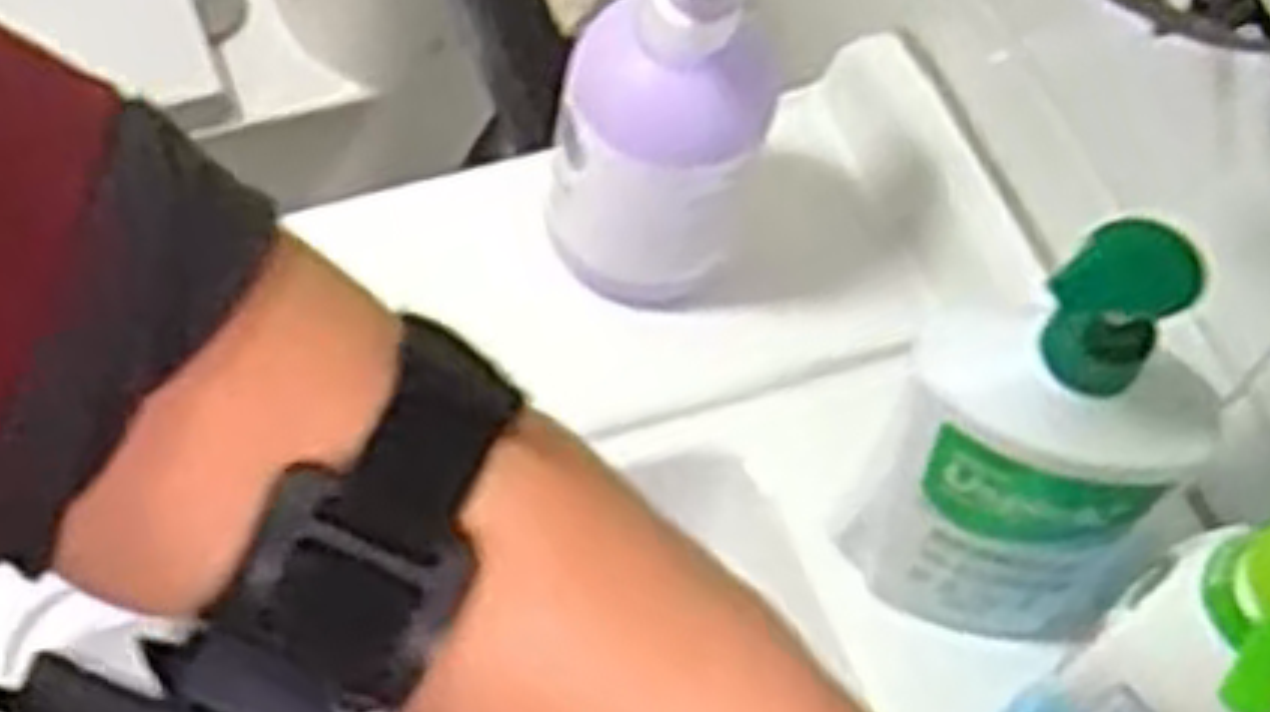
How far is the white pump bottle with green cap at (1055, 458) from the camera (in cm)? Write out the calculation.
Opposite edges: (1151, 218), (973, 636)
Physical size: about 14.9 cm
Apparent size = sqrt((1151 - 973)^2 + (636 - 218)^2) = 454 px
Focal length: about 1860 px
Depth = focal length * physical size / apparent size = 1860 * 14.9 / 454 = 61.0 cm
